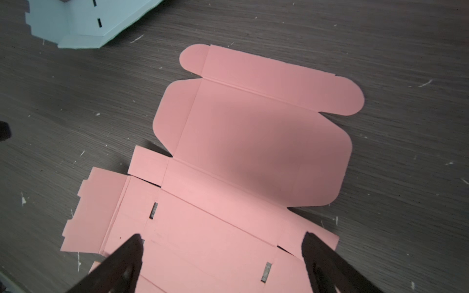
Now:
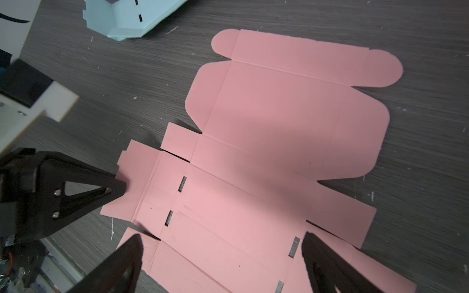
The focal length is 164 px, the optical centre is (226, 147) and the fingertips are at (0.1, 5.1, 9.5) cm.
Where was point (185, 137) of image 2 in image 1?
[154, 161]
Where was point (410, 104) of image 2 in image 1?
[370, 132]
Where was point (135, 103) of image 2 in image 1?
[98, 120]
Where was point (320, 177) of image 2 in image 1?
[290, 204]
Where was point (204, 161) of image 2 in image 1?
[175, 186]
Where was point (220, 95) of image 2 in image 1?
[191, 116]
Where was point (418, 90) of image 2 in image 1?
[377, 119]
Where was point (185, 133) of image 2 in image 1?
[155, 157]
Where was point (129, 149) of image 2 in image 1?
[91, 177]
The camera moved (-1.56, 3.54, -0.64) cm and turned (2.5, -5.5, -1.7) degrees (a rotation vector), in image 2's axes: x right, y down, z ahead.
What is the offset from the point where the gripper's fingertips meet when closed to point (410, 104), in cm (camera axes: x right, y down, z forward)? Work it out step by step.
In image 1: (370, 132)
Lens distortion: small
Without the rotation = (370, 132) rotated by (-2.5, 5.5, 1.7) degrees = (400, 143)
Disparity in y = 143 − 104 = 39 px
Pixels from centre = 143 − 147 = -4 px
Depth = (focal length × move down − pixels from centre × move ahead) ÷ disparity = (164 × 3.54 − (-4) × (-0.64)) ÷ 39 = (580.56 − 2.56) ÷ 39 = 578 ÷ 39 = 14.8 cm
Right of the camera ≈ 16.7 cm
Down from the camera ≈ -3.6 cm
From the fingertips = (right, down, depth) − fingertips = (16.7, -3.6, 14.8) − (0.1, 5.1, 9.5) = (16.6, -8.7, 5.3) cm
Between the fingers? no
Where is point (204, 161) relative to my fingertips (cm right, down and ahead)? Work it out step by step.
In image 1: (175, 186)
Lens distortion: small
Without the rotation = (175, 186) rotated by (-2.5, 5.5, 1.7) degrees = (190, 191)
Disparity in y = 191 − 161 = 30 px
Pixels from centre = 191 − 147 = 44 px
Depth = (focal length × move down − pixels from centre × move ahead) ÷ disparity = (164 × 3.54 − 44 × (-0.64)) ÷ 30 = (580.56 − (-28.16)) ÷ 30 = 608.72 ÷ 30 = 20.3 cm
Right of the camera = (x − centre x) × depth ÷ focal length = (204 − 226) × 20.3 ÷ 164 = -2.7 cm
Down from the camera = (y − centre y) × depth ÷ focal length = (161 − 147) × 20.3 ÷ 164 = 1.7 cm
From the fingertips = (right, down, depth) − fingertips = (-2.7, 1.7, 20.3) − (0.1, 5.1, 9.5) = (-2.8, -3.4, 10.8) cm
Between the fingers? no
